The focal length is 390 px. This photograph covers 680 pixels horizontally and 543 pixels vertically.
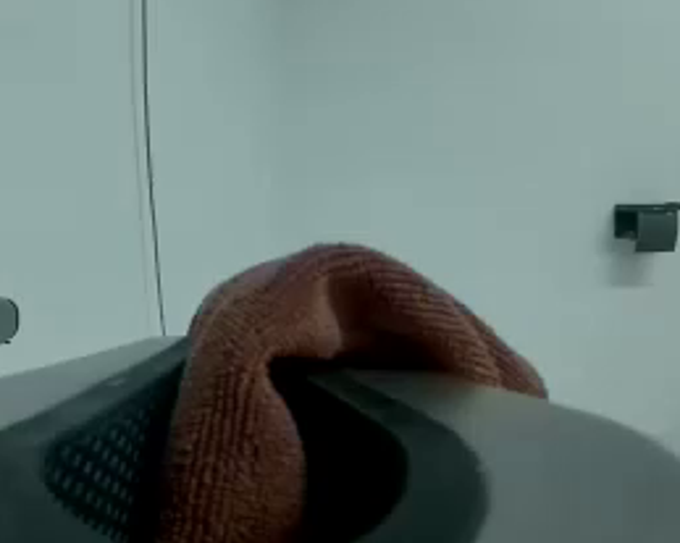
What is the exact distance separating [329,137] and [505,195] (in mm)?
584

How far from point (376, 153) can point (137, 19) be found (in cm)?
86.1

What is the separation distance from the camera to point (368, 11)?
45.72 inches

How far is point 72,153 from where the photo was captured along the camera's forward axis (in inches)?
18.67

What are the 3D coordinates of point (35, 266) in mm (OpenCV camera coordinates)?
(-404, 18, 449)

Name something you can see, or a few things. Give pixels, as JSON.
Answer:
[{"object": "cloth", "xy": [229, 436]}]

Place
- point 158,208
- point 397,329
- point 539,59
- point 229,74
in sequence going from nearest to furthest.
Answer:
point 397,329, point 158,208, point 229,74, point 539,59

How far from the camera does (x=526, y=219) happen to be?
1204 mm

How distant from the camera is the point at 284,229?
136.6 centimetres

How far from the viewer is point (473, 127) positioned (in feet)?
3.874

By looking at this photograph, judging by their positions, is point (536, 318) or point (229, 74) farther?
point (536, 318)

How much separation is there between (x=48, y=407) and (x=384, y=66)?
4.384 feet

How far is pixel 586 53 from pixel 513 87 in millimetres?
268

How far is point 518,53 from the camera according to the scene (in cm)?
110.5

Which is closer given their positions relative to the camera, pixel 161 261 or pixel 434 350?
pixel 434 350

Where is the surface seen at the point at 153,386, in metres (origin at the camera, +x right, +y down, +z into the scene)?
(-0.040, 0.028, 0.086)

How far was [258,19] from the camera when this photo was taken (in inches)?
40.35

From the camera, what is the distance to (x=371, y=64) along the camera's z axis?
1.198 m
